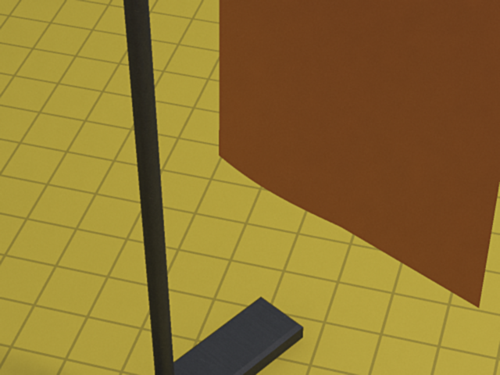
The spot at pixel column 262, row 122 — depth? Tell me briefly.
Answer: Roughly 44.2 centimetres from the viewpoint.
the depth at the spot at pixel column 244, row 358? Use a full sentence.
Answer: The spot at pixel column 244, row 358 sits about 65.8 centimetres away.
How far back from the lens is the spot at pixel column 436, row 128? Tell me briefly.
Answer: About 39.0 centimetres.
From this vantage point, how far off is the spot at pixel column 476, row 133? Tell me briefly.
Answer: Roughly 37.9 centimetres.
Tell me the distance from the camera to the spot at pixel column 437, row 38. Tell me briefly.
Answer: Roughly 37.1 centimetres.
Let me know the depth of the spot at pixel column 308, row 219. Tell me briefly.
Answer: It's 74.8 centimetres away.
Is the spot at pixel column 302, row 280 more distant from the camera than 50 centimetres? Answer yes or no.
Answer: yes
